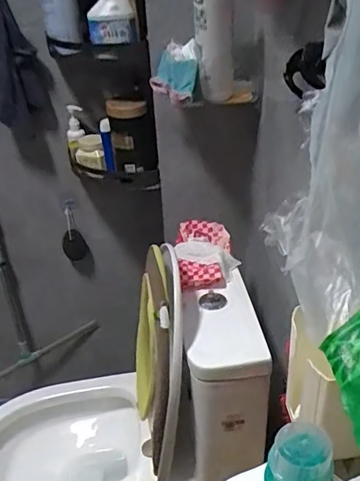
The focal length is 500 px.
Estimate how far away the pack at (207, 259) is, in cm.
108.5
